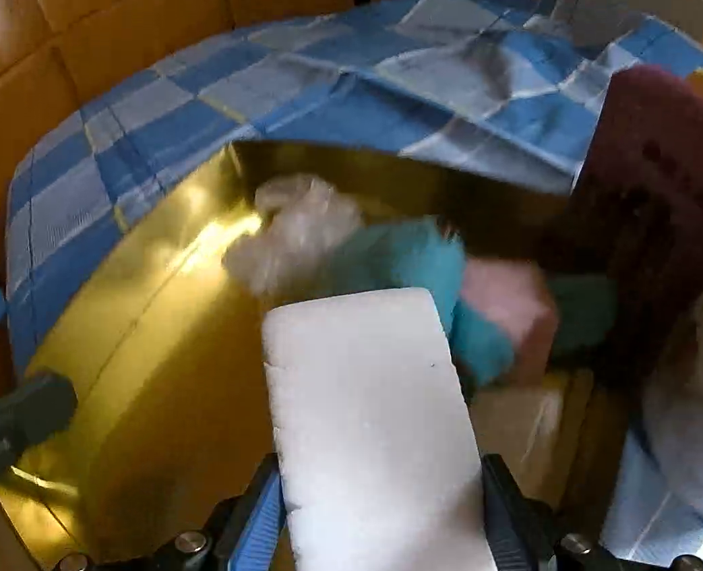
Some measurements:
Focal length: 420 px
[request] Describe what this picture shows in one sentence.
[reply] A gripper holds a white block over a shiny gold container with several colourful items in it, set on a blue and white checked cloth.
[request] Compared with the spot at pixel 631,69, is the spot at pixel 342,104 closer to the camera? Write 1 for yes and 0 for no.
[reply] 0
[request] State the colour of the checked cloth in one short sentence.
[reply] The checked cloth is blue and white.
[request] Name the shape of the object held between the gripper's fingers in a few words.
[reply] A rectangular block.
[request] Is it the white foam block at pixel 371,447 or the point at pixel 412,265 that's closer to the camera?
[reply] The white foam block is closer to the camera.
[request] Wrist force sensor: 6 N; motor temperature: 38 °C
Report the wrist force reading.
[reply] 6 N
